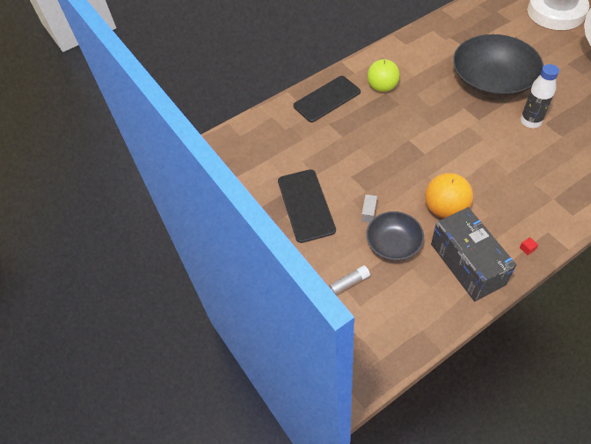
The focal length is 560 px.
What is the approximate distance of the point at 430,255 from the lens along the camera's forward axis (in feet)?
3.210

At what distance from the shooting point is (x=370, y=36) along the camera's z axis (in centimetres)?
251.4

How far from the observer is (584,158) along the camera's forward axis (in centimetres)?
107.3

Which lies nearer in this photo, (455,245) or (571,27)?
(455,245)

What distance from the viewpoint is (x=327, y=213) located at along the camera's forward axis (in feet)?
3.392

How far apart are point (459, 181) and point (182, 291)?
1.143 m

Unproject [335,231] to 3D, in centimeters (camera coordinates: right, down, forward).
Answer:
(7.3, 1.7, 101.4)

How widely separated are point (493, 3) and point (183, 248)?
94.8 cm

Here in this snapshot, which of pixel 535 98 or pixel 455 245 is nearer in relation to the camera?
pixel 455 245

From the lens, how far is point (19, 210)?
2.098 meters

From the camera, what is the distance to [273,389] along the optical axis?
3.907 feet

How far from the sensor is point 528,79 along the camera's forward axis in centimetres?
117.4

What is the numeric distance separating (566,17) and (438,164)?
515mm

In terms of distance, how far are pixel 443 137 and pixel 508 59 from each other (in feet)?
0.884

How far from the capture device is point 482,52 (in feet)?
4.041

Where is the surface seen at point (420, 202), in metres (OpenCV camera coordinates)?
(0.234, -0.037, 1.043)

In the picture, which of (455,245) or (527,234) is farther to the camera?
(527,234)
